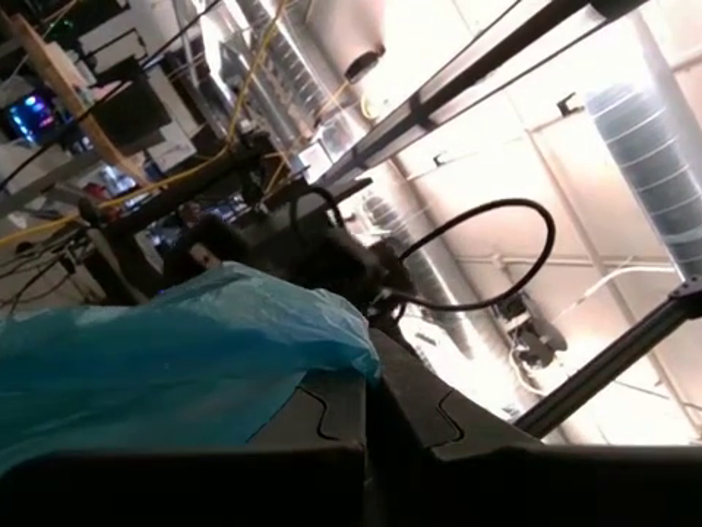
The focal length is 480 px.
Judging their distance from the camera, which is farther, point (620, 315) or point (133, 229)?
point (620, 315)

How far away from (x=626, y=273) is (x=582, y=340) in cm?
82.3

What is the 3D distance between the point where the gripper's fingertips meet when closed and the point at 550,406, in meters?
0.707

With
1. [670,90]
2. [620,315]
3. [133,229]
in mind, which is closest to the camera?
[133,229]

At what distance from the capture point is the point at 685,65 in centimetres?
206.3

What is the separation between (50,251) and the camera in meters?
1.046

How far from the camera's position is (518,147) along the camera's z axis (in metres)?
3.214

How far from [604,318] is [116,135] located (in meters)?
3.275

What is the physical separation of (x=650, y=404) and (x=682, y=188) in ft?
6.505

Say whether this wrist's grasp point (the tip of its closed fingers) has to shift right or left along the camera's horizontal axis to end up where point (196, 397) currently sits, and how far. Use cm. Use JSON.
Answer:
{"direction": "left", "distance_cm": 3.4}

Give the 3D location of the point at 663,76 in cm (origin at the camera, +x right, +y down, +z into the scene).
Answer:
(114.7, -68.7, 181.7)

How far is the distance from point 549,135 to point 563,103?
248 millimetres

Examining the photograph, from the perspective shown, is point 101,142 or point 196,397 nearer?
point 196,397

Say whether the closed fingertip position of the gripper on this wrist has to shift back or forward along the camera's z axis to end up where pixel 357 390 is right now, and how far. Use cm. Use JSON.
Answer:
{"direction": "back", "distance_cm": 3.6}

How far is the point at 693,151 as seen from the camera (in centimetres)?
189.5

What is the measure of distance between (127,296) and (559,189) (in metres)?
2.813

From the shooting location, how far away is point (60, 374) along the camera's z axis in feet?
0.313

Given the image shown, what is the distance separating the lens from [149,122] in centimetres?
251.3

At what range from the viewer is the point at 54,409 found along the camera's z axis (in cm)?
9.5

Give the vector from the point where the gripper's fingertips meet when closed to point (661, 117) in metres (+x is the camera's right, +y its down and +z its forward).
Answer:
(1.152, -0.563, 1.728)

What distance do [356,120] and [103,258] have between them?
3425 millimetres

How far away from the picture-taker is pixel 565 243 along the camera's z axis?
3.303 metres

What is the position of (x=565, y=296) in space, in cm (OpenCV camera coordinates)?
(155.2, 24.1, 354.7)

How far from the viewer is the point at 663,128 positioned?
1850mm

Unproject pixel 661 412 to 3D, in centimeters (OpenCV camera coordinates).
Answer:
(204.9, 98.3, 323.9)

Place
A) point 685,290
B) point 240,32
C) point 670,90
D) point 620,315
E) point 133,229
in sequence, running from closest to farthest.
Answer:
point 685,290 → point 133,229 → point 670,90 → point 620,315 → point 240,32

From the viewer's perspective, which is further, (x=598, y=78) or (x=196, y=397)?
(x=598, y=78)
